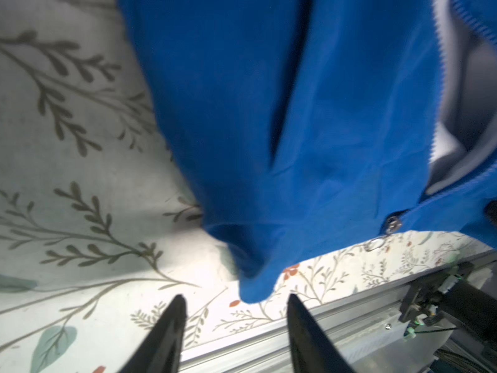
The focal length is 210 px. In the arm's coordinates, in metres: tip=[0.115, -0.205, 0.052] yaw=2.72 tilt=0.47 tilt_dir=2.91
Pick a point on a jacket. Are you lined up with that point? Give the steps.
Jacket: pixel (290, 129)
Spot straight below the gripper: (207, 255)
Offset right in the picture ~ 0.018 m
Offset up in the picture ~ 0.073 m
Picture right, in the arm's axes = (cos(yaw), sin(yaw)) = (cos(2.72), sin(2.72)) = (-0.912, 0.409)
Picture up, in the arm's axes = (-sin(yaw), cos(yaw)) = (-0.409, -0.912)
Move = offset right * picture right + offset up * picture up = 0.018 * (-0.912, 0.409) + 0.073 * (-0.409, -0.912) = (-0.046, -0.059) m
New position = tip + move = (0.115, -0.205) + (-0.046, -0.059) = (0.069, -0.264) m
Length of the move = sqrt((-0.046)**2 + (-0.059)**2) = 0.075 m
Lined up (within 0.02 m)? 0.075 >= 0.02, so no
